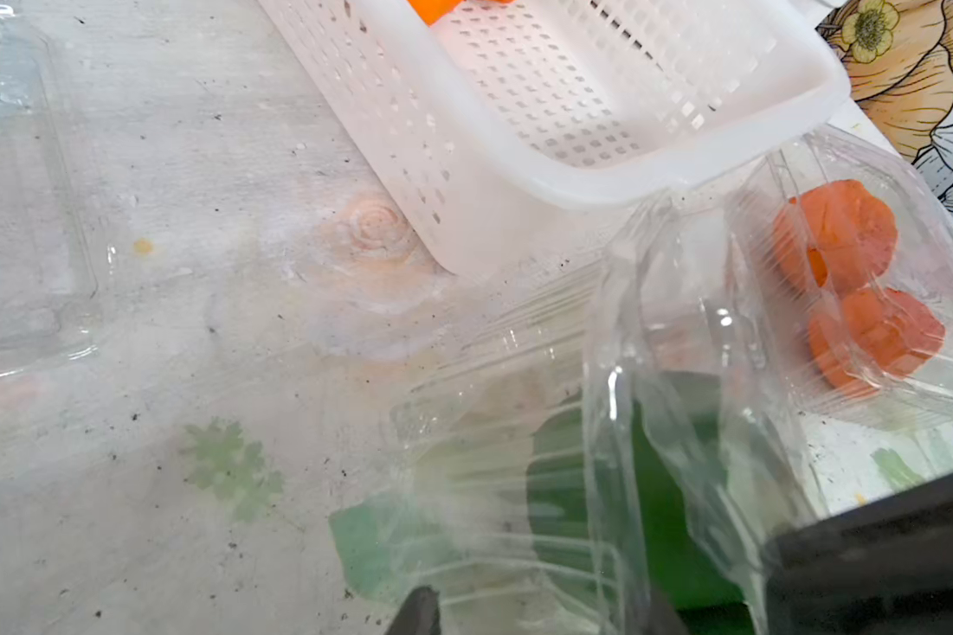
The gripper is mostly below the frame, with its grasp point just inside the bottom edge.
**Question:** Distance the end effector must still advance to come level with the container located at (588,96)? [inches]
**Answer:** 12 inches

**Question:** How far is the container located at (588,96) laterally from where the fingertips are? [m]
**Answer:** 0.03 metres to the right

